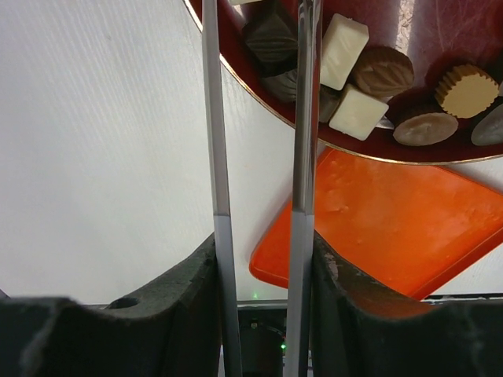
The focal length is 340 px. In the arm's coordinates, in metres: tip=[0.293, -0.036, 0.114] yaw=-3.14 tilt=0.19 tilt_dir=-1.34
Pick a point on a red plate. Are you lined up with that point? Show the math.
Red plate: pixel (449, 31)
Spot straight below the gripper: (272, 117)
Offset right in the image ≈ 0.098 m
Offset up in the image ≈ 0.058 m
Image right, in the arm's axes = (cos(yaw), sin(yaw)) = (cos(-3.14), sin(-3.14)) = (-1.000, -0.002)
Image up, in the arm's axes = (-sin(yaw), cos(yaw)) = (0.002, -1.000)
Move = offset right × image right + offset up × image up = 0.098 × (-1.000, -0.002) + 0.058 × (0.002, -1.000) = (-0.098, -0.058) m
New position = tip + move = (0.293, -0.036) + (-0.098, -0.058) = (0.195, -0.094) m
Length of the move = √((-0.098)² + (-0.058)²) = 0.114 m
Lined up (within 0.02 m)? 0.114 ≥ 0.02, so no
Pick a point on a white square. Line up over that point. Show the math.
White square: pixel (361, 111)
Spot straight below the gripper: (272, 117)
Offset right in the image ≈ 0.054 m
Offset up in the image ≈ 0.016 m
Image right, in the arm's axes = (cos(yaw), sin(yaw)) = (cos(-3.14), sin(-3.14)) = (-1.000, -0.002)
Image up, in the arm's axes = (-sin(yaw), cos(yaw)) = (0.002, -1.000)
Move = offset right × image right + offset up × image up = 0.054 × (-1.000, -0.002) + 0.016 × (0.002, -1.000) = (-0.054, -0.016) m
New position = tip + move = (0.293, -0.036) + (-0.054, -0.016) = (0.239, -0.052) m
Length of the move = √((-0.054)² + (-0.016)²) = 0.056 m
Lined up to begin with (within 0.02 m)? 0.056 ≥ 0.02, so no
